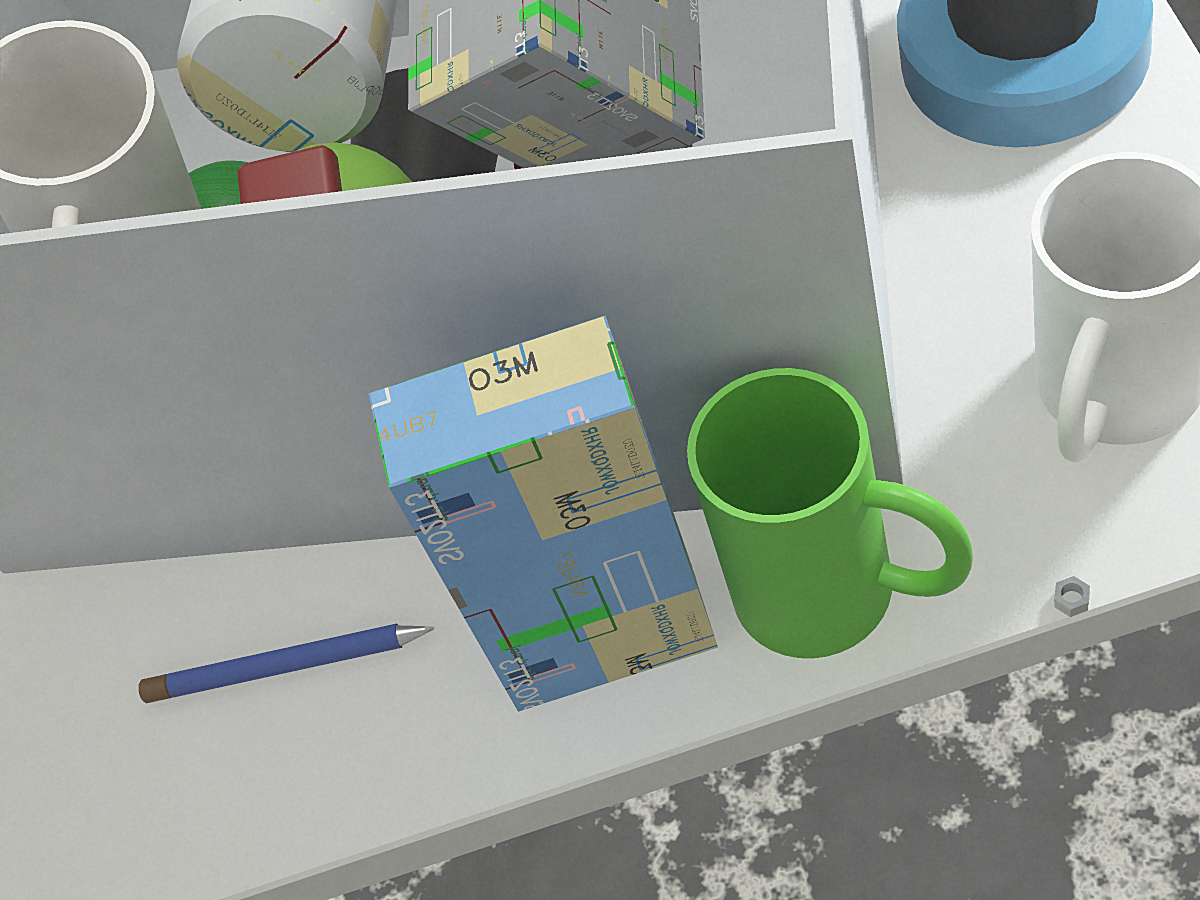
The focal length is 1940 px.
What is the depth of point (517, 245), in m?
0.665
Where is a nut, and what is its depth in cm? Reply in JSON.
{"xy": [1072, 586], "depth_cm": 75.6}
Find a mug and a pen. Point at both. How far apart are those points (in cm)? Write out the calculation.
Mug: at (820, 549), depth ~ 69.7 cm
Pen: at (278, 661), depth ~ 80.5 cm
Offset across the image ~ 21.8 cm
Depth offset = 80.5 - 69.7 = 10.8 cm
Straight-line distance = sqrt(offset across the image**2 + depth offset**2) = sqrt(21.8**2 + 10.8**2) = 24.3 cm
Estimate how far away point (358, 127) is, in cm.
80.1
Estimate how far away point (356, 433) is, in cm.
76.8
